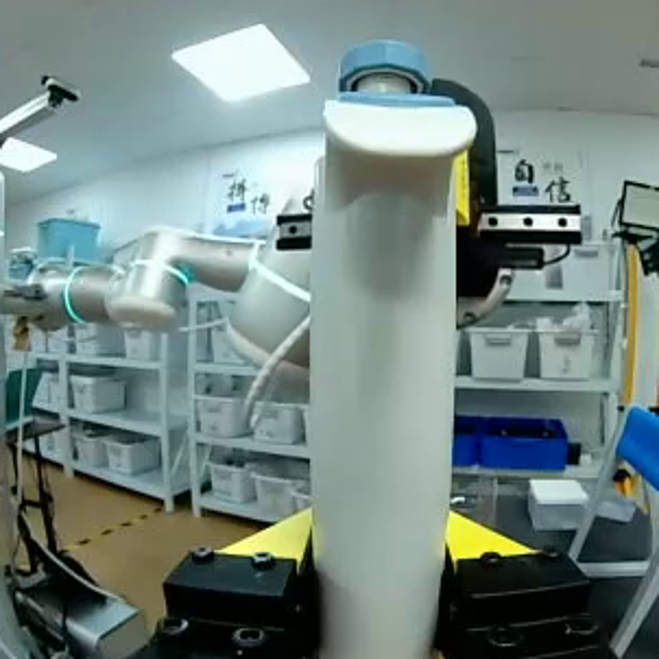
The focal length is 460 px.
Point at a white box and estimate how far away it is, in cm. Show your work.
Location: (498, 348)
Endpoints: (470, 353), (524, 353)
Size in the image = 524 − 470 = 54 px
Physical size ≈ 25.1 cm
Depth = focal length × physical size ÷ size in the image = 460 × 25.1 ÷ 54 = 213.8 cm
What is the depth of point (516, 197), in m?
2.609
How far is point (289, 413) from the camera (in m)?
2.430
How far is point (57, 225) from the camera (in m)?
2.932
